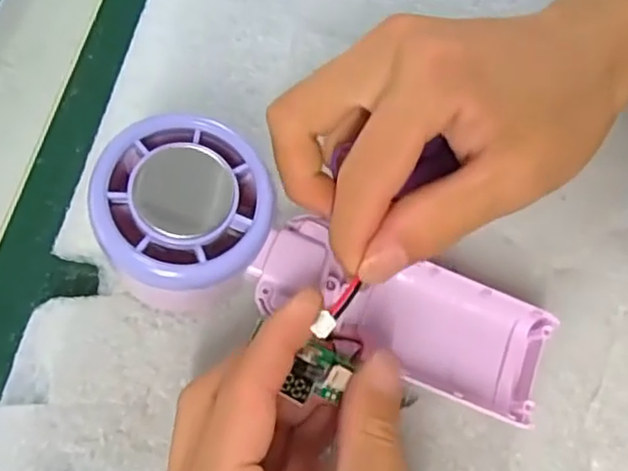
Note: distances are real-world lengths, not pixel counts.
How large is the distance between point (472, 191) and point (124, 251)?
105mm

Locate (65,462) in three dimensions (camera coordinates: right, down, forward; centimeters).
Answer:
(-8.6, 7.9, 22.4)

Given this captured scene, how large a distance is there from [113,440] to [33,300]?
6.3cm

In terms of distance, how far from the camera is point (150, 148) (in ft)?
0.66

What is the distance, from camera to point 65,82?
27.3cm

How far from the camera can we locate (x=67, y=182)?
0.861 feet

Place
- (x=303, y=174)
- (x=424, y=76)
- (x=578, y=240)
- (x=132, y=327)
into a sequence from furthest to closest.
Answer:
(x=578, y=240) → (x=132, y=327) → (x=303, y=174) → (x=424, y=76)

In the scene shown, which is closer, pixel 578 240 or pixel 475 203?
pixel 475 203

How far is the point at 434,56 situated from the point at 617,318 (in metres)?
0.14

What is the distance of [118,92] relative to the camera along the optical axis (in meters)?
0.26

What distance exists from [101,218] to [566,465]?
18.6 cm

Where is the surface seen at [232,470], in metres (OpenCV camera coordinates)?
(-0.021, 0.060, 0.166)

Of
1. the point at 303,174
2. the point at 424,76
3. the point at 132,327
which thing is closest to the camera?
the point at 424,76

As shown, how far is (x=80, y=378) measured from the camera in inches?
9.05

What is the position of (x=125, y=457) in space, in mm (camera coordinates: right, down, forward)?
(-66, 78, 226)

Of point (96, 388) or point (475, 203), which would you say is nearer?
point (475, 203)

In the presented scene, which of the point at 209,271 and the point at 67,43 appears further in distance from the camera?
the point at 67,43

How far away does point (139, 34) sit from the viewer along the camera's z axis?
26.9 cm

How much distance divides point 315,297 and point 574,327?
0.381ft

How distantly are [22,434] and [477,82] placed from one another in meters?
0.19

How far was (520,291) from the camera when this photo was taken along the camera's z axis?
25.6 cm

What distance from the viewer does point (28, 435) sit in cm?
22.4

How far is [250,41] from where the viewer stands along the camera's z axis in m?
0.28
